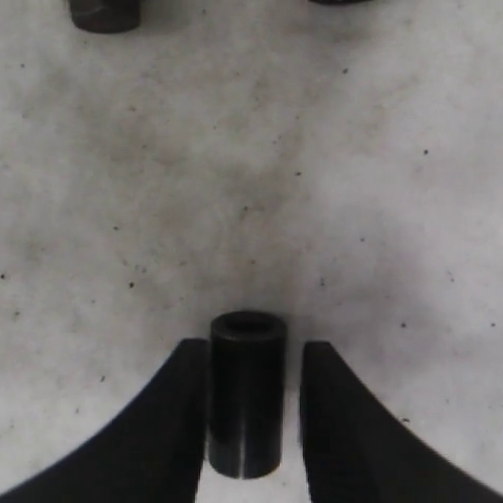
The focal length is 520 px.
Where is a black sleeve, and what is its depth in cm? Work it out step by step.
Location: (247, 420)
Edge pixels: (243, 478), (249, 311)
Size in the image = √((249 - 243)² + (478 - 311)²) = 167 px
Physical size ≈ 3.7 cm
Distance = focal length · physical size / size in the image = 520 · 3.7 / 167 = 11.5 cm
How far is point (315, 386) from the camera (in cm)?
9.9
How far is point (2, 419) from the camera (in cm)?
13.5
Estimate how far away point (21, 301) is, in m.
0.129
